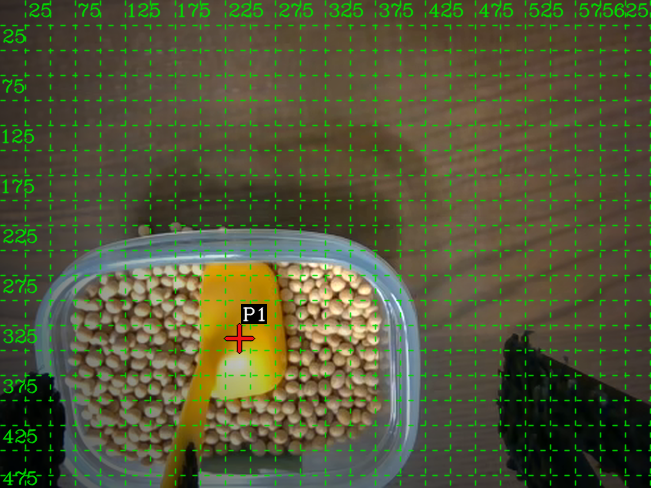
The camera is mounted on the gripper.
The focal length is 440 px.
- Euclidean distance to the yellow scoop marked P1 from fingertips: 3.4 inches.
